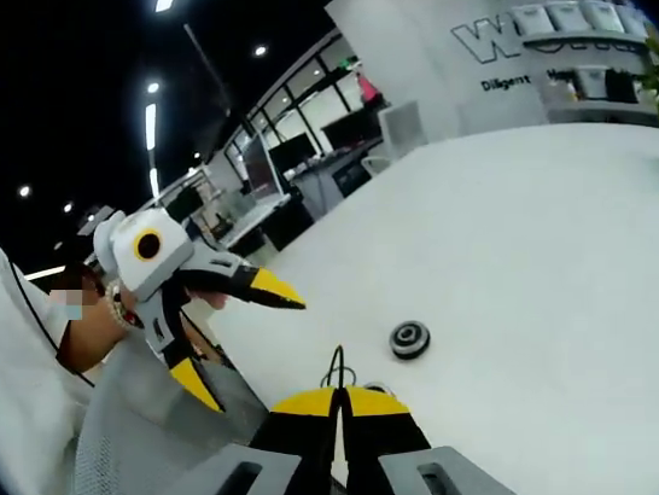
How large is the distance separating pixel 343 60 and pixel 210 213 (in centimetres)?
333.3

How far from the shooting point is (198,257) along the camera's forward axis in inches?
8.66

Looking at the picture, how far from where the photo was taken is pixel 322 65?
301.5 cm

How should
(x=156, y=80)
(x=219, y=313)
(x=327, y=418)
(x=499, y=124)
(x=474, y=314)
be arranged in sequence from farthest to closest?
(x=156, y=80), (x=499, y=124), (x=219, y=313), (x=474, y=314), (x=327, y=418)

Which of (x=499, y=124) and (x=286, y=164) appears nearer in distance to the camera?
(x=499, y=124)

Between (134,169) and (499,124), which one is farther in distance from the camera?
(134,169)

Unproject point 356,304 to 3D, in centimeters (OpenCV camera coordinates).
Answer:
(3.9, 8.3, 36.1)

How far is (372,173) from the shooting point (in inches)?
74.54

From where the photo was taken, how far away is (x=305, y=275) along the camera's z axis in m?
0.523

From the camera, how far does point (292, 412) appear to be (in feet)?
0.242

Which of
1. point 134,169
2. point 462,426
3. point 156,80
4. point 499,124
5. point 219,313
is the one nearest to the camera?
point 462,426

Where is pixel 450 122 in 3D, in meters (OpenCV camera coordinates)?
(1.139, -1.213, 2.031)

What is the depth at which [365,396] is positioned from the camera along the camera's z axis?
0.292 feet

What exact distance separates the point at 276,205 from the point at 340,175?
61.50 inches

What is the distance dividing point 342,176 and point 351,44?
1.499m

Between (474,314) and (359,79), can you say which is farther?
(359,79)

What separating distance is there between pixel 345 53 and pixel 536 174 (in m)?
3.396

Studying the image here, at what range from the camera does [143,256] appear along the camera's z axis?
6.87 inches

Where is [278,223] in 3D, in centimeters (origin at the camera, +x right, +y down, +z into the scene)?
(-53.2, -24.6, 260.7)

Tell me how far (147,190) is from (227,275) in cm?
562.1

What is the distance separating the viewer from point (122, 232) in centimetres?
16.3

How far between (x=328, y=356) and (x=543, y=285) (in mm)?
274

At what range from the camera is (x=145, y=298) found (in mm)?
186
